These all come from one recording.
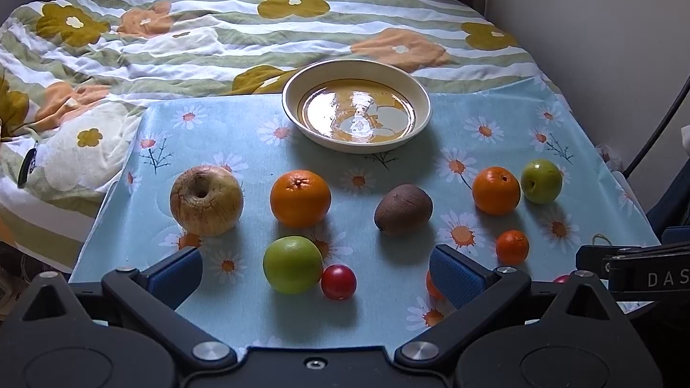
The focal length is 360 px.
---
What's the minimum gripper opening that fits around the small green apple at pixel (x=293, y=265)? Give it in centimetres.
5.1
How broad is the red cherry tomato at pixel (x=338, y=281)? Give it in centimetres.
3.2
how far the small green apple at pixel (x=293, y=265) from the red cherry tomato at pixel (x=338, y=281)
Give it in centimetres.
4.2
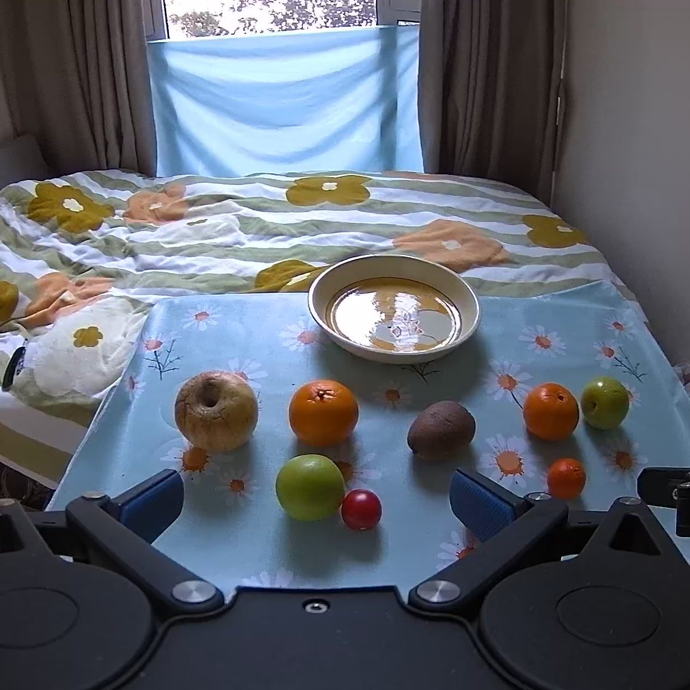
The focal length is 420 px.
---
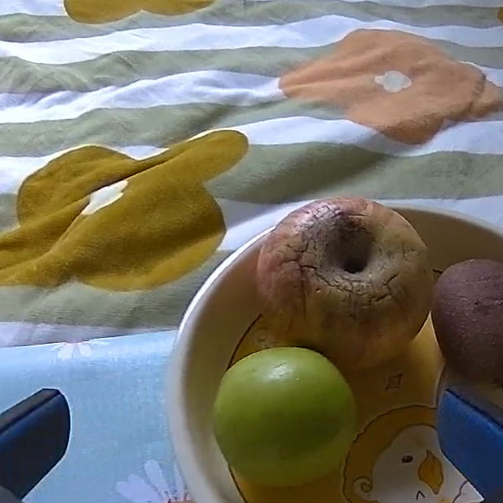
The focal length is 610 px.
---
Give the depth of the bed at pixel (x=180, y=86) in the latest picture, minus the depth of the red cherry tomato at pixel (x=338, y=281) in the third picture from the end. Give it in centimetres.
45.5
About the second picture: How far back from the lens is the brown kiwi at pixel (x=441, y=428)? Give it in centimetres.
33.2
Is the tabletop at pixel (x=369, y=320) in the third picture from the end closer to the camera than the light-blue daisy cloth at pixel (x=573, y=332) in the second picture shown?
yes
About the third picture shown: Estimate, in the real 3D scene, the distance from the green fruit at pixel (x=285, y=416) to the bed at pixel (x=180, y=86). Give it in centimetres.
62.2
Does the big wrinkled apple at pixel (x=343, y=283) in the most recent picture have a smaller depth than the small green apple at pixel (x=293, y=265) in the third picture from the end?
yes
